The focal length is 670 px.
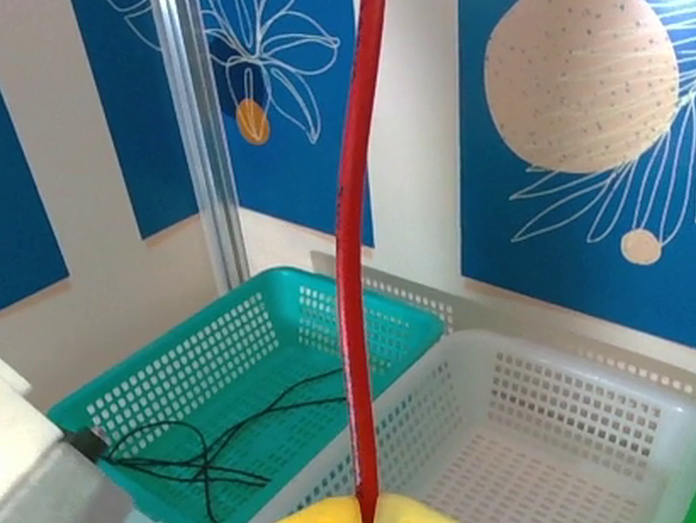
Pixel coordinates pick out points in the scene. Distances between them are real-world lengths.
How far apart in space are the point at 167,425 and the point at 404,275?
12.78 inches

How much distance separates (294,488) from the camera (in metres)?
0.53

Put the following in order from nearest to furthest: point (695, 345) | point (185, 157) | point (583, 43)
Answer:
point (583, 43)
point (695, 345)
point (185, 157)

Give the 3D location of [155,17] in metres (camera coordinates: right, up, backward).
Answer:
(-0.237, 0.299, -0.839)

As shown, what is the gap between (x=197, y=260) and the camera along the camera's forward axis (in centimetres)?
98.7

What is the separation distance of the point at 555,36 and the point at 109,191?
22.20 inches

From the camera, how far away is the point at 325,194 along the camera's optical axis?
838mm

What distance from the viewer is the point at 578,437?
25.12 inches

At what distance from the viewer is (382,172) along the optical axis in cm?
75.9

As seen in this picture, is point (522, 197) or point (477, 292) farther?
point (477, 292)

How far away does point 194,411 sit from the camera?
763mm

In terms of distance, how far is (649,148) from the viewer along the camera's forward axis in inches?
21.57

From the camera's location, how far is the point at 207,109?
2.942 feet

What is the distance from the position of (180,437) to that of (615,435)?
1.482 feet

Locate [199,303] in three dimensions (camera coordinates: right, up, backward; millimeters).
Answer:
(-224, -64, -1012)

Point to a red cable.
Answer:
[350,228]

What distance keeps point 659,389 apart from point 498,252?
0.21 m

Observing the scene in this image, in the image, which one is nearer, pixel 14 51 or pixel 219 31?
pixel 14 51
